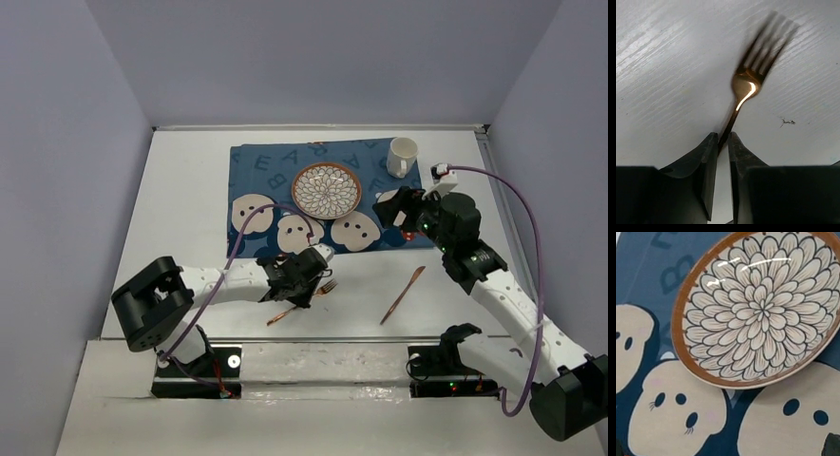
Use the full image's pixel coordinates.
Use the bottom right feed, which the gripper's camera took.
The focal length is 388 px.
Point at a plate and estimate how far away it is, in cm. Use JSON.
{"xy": [761, 302], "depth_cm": 43.1}
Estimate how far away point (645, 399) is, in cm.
47.2
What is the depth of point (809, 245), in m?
0.41
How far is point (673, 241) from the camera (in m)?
0.55
